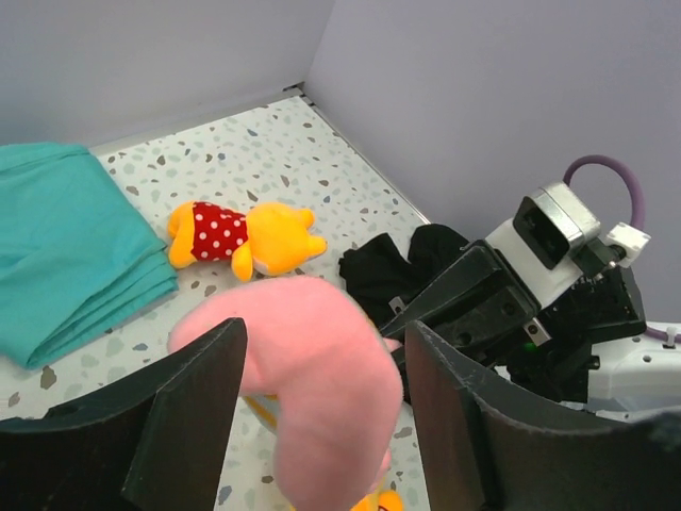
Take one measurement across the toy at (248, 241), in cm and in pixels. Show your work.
Physical size ≈ 19.9 cm
Endpoints: (172, 240), (325, 243)
Size in pixels = √((325 − 172)² + (243 − 240)²) = 153 px
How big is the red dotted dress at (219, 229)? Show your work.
Physical size ≈ 7.0 cm
Endpoints: (219, 259), (220, 206)
Size in pixels = √((220 − 219)² + (259 − 206)²) = 53 px
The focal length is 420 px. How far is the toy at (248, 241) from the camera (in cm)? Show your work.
Depth = focal length × physical size / size in pixels = 420 × 19.9 / 153 = 54.6 cm
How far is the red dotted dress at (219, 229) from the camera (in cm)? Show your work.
Depth = focal length × physical size / size in pixels = 420 × 7.0 / 53 = 55.5 cm
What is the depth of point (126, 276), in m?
0.487
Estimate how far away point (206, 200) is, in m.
0.632
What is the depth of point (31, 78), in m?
0.480
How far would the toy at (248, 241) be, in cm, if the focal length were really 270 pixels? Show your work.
Depth = focal length × physical size / size in pixels = 270 × 19.9 / 153 = 35.1 cm
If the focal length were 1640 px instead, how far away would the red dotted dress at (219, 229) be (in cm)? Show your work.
Depth = focal length × physical size / size in pixels = 1640 × 7.0 / 53 = 216.6 cm
